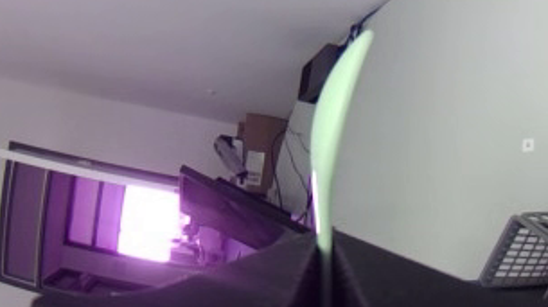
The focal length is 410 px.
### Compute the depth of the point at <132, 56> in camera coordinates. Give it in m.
about 1.65 m

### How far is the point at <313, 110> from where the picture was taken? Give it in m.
about 1.29 m

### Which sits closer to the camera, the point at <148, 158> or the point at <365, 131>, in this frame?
the point at <365, 131>

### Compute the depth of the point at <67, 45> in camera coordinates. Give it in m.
about 1.58 m

